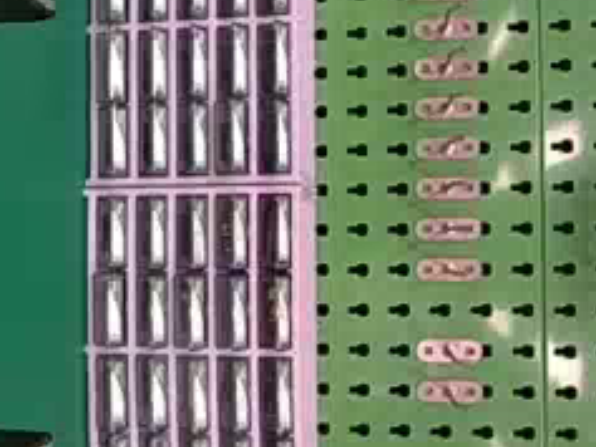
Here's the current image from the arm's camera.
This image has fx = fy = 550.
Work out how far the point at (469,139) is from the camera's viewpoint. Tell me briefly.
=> 66.4cm or so.
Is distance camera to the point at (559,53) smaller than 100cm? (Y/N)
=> Y
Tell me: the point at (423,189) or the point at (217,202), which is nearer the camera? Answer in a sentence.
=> The point at (217,202) is nearer.
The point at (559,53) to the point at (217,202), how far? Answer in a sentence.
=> My estimate is 45.4cm.
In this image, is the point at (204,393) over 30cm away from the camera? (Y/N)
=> Y
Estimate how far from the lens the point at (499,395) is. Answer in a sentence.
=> I'd estimate 65.0cm.
